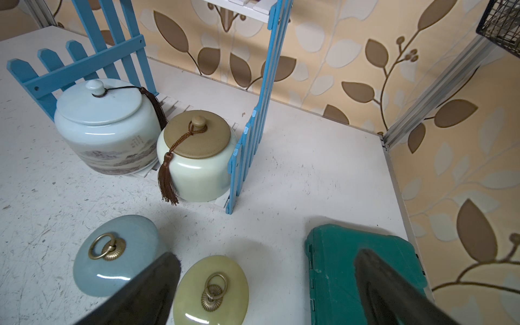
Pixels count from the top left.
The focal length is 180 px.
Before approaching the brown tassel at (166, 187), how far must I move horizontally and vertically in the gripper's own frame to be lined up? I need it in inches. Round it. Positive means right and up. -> (-6, -3)
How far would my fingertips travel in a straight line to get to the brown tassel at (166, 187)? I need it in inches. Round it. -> 9
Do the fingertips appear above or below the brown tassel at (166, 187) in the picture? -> Below.
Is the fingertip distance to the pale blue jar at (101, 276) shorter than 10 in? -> Yep.
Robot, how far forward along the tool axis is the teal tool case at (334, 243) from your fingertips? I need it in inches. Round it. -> 6
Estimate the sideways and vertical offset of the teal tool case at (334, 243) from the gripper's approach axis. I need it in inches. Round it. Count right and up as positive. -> (4, -6)
